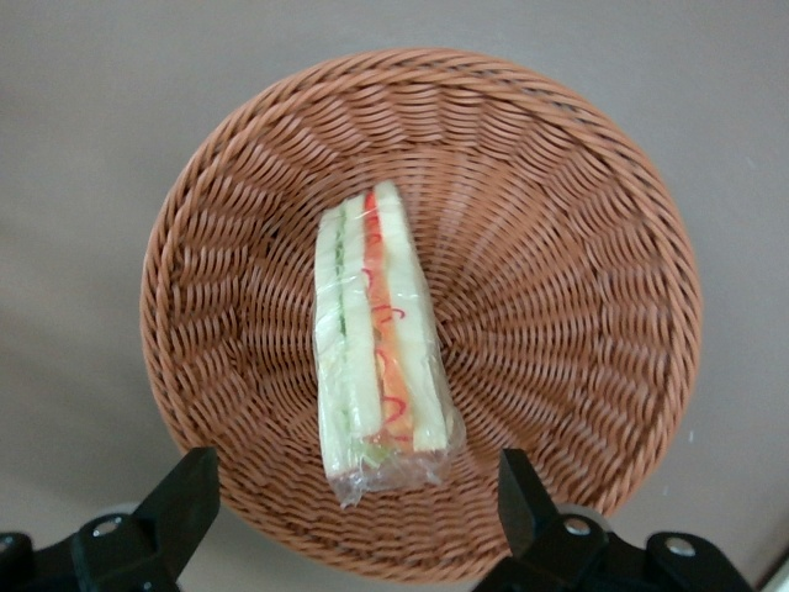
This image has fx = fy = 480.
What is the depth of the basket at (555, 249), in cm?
25.2
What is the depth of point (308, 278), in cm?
28.4
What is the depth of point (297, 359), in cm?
29.9
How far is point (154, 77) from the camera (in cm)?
27.5
